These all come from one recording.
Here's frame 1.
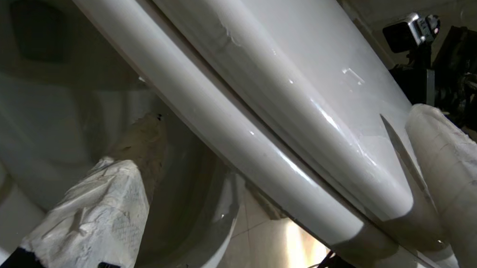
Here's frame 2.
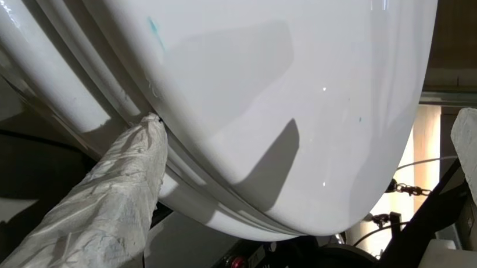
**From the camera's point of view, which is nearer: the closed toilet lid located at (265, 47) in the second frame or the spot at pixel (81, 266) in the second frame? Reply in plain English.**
Between the spot at pixel (81, 266) in the second frame and the closed toilet lid located at (265, 47) in the second frame, the nearer to the camera turns out to be the spot at pixel (81, 266) in the second frame.

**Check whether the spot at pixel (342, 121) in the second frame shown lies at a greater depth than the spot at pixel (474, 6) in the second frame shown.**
No

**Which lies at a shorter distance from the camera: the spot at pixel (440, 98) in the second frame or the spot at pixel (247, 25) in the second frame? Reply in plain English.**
Checking the spot at pixel (440, 98) in the second frame against the spot at pixel (247, 25) in the second frame, the one with less depth is the spot at pixel (247, 25) in the second frame.

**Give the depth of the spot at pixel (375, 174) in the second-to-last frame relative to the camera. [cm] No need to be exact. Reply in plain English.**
Relative to the camera, the spot at pixel (375, 174) in the second-to-last frame sits at a depth of 8 cm.

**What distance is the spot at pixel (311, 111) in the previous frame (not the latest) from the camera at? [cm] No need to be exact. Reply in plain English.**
The image puts the spot at pixel (311, 111) in the previous frame (not the latest) at a depth of 7 cm.

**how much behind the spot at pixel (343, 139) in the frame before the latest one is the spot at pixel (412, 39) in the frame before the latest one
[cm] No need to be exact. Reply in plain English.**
The depth gap between the spot at pixel (343, 139) in the frame before the latest one and the farther spot at pixel (412, 39) in the frame before the latest one is 28 cm.

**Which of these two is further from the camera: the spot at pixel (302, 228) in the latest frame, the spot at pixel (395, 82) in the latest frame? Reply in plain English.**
As for the spot at pixel (302, 228) in the latest frame and the spot at pixel (395, 82) in the latest frame, the farther away is the spot at pixel (395, 82) in the latest frame.

